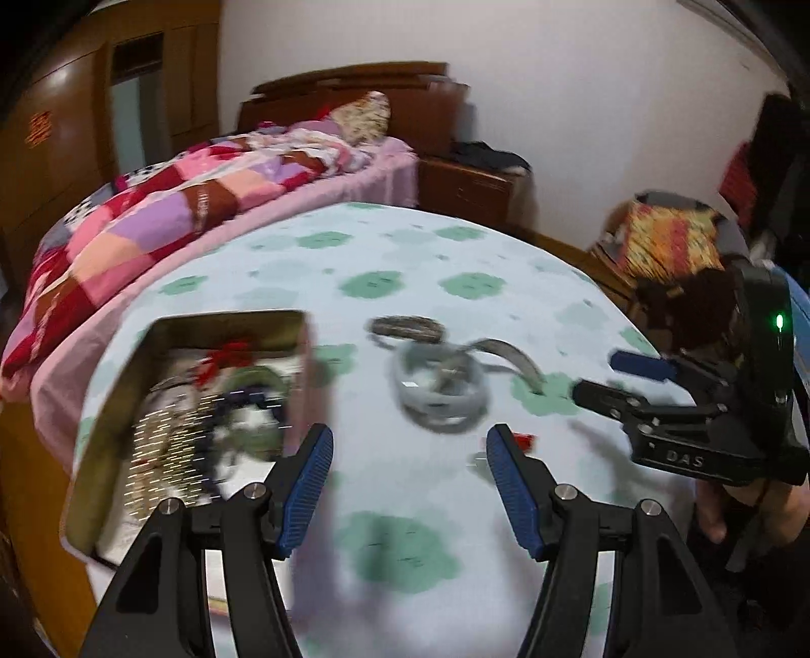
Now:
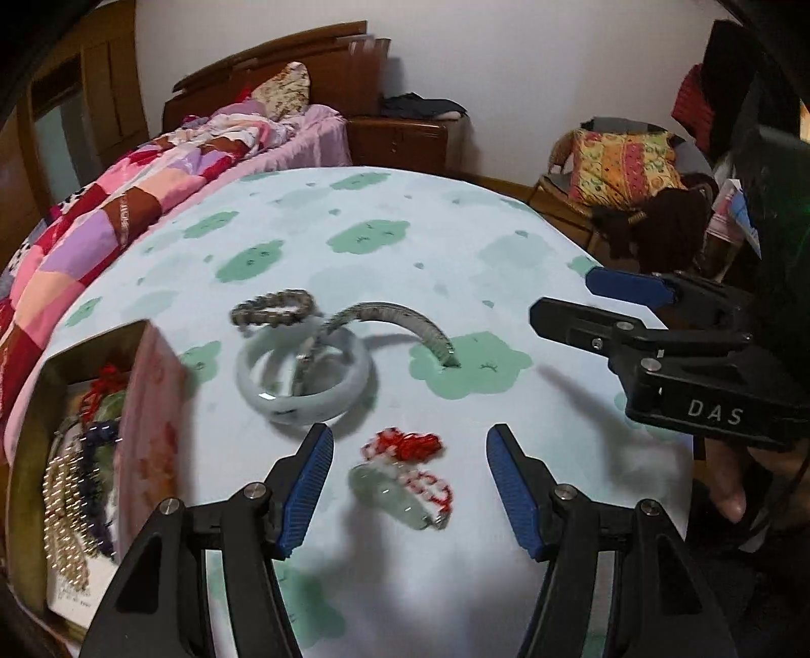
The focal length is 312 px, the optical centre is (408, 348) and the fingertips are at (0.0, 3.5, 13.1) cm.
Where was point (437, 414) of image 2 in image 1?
[529, 424]
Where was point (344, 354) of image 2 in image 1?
[465, 373]
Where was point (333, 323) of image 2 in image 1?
[463, 349]
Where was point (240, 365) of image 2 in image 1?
[395, 366]
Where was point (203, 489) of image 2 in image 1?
[343, 462]
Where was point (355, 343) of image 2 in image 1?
[475, 366]
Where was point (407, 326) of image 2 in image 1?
[512, 360]
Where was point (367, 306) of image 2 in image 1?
[490, 342]
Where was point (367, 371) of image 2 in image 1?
[485, 388]
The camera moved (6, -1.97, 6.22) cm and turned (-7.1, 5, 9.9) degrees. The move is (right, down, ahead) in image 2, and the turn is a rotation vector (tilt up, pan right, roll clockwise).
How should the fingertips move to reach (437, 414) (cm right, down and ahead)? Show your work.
Match in image 1: (529, 424)
Lens distortion: too large to triangulate
Depth ~ 15.7 cm
Right of the camera = (x - centre x) * depth / focal length = (437 - 408) * 15.7 / 312 = 1.5 cm
Down from the camera = (y - centre y) * depth / focal length = (414 - 348) * 15.7 / 312 = 3.3 cm
Offset = (right, down, depth) - fingertips = (1.5, 3.3, 15.7) - (0.0, 3.5, 13.1) = (1.5, -0.2, 2.6) cm
Between the fingers? no
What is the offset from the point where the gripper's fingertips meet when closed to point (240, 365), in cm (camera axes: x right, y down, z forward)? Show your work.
Match in image 1: (395, 366)
Lens distortion: too large to triangulate
Depth ~ 14.4 cm
Right of the camera ~ -8.6 cm
Down from the camera ~ 0.8 cm
Offset = (right, down, depth) - fingertips = (-8.6, 0.8, 14.4) - (0.0, 3.5, 13.1) = (-8.6, -2.7, 1.3) cm
Between the fingers? no
